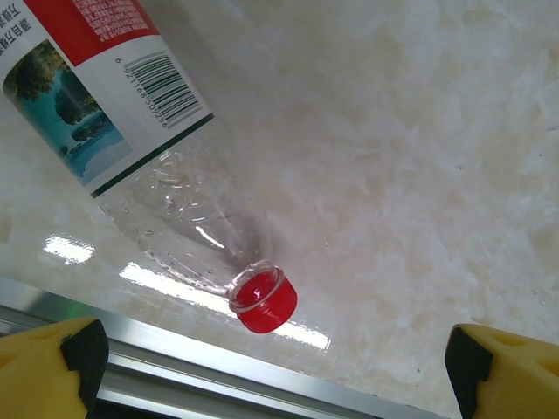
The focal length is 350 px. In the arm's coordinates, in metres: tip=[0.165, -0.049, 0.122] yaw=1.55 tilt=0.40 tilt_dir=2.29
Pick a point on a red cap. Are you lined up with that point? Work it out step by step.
Red cap: pixel (264, 301)
Spot straight below the gripper: (226, 250)
Offset right in the picture ~ 0.014 m
Offset up in the picture ~ -0.022 m
Picture right, in the arm's axes = (cos(yaw), sin(yaw)) = (cos(1.55), sin(1.55)) = (0.021, 1.000)
Picture up, in the arm's axes = (-sin(yaw), cos(yaw)) = (-1.000, 0.021)
Move = offset right * picture right + offset up * picture up = 0.014 * (0.021, 1.000) + (-0.022) * (-1.000, 0.021) = (0.022, 0.014) m
Goal = tip + move = (0.165, -0.049) + (0.022, 0.014) = (0.187, -0.035) m
Length of the move = sqrt(0.022**2 + 0.014**2) = 0.026 m
Lined up (within 0.02 m)? 0.026 >= 0.02, so no
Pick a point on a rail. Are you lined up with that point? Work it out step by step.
Rail: pixel (175, 361)
Spot straight below the gripper: (226, 250)
Offset right in the picture ~ -0.028 m
Offset up in the picture ~ -0.080 m
Picture right, in the arm's axes = (cos(yaw), sin(yaw)) = (cos(1.55), sin(1.55)) = (0.021, 1.000)
Picture up, in the arm's axes = (-sin(yaw), cos(yaw)) = (-1.000, 0.021)
Move = offset right * picture right + offset up * picture up = -0.028 * (0.021, 1.000) + (-0.080) * (-1.000, 0.021) = (0.079, -0.030) m
Goal = tip + move = (0.165, -0.049) + (0.079, -0.030) = (0.244, -0.079) m
Length of the move = sqrt(0.079**2 + (-0.030)**2) = 0.085 m
Lined up (within 0.02 m)? 0.085 >= 0.02, so no
